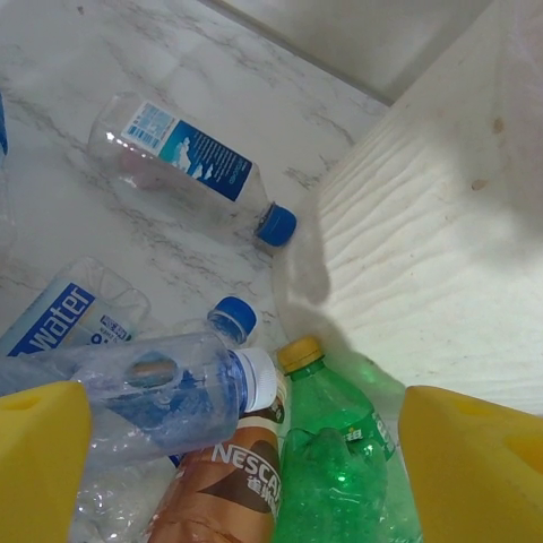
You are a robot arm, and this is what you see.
Prompt: Suppose the small bottle at (x=203, y=183) is rotated so it points at the green bottle at (x=328, y=508). Does it then point left or right in the camera's view?
A) right
B) left
Response: A) right

Prompt: Wiping the photo from its left edge toward its right edge, which gets reached sooner, the green bottle at (x=328, y=508) or the small bottle at (x=203, y=183)?
A) the green bottle
B) the small bottle
Response: B) the small bottle

